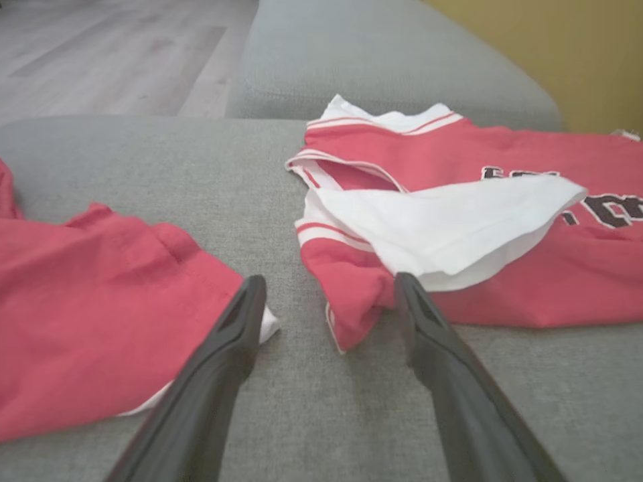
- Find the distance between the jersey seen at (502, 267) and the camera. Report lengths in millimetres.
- 148 millimetres.
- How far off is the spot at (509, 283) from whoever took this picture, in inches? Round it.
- 6 inches.
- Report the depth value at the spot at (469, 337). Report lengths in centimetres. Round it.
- 15 centimetres.
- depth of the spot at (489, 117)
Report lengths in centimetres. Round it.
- 50 centimetres.
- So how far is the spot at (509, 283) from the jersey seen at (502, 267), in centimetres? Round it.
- 2 centimetres.
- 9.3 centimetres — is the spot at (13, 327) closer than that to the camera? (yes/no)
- No.
